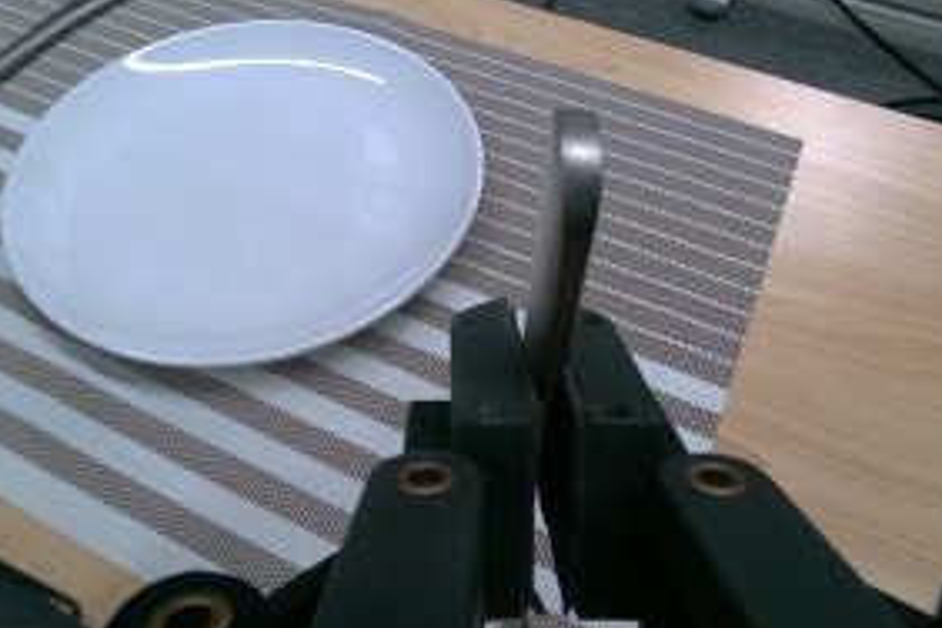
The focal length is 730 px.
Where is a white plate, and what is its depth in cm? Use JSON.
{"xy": [242, 198], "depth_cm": 31.8}
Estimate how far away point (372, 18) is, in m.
0.400
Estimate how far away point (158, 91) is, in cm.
35.1
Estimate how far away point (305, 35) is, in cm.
36.5
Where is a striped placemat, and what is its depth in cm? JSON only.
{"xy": [195, 469], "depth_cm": 25.3}
